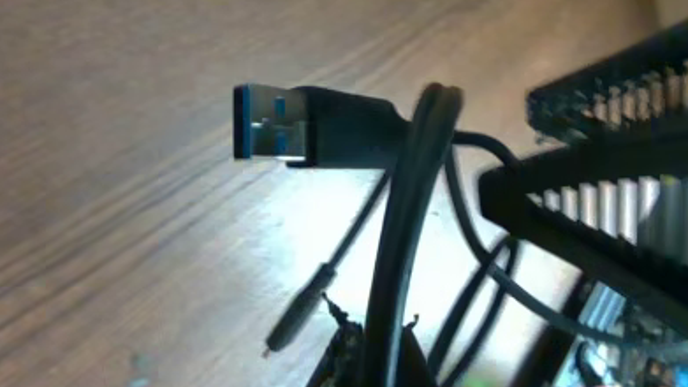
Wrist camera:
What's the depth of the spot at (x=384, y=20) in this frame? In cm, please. about 38.4 centimetres
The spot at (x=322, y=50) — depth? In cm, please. about 34.9 centimetres
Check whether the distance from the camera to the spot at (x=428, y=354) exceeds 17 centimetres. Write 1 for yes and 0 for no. 1
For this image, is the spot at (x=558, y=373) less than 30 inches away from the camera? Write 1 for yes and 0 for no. 1
